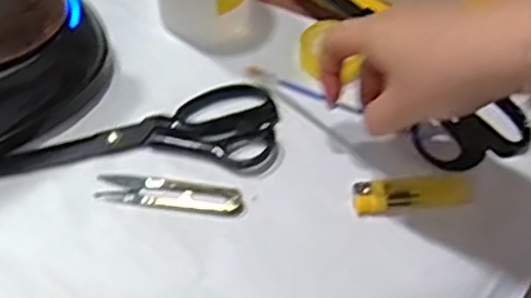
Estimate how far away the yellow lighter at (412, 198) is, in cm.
49.5
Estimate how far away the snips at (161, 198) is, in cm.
51.2
